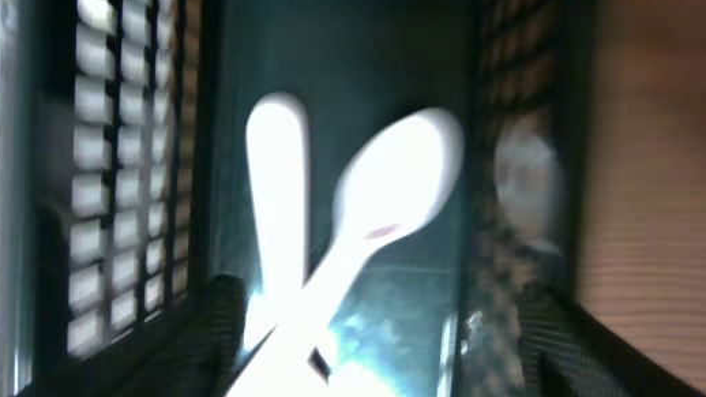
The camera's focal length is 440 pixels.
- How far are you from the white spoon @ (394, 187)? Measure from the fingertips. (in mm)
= 74
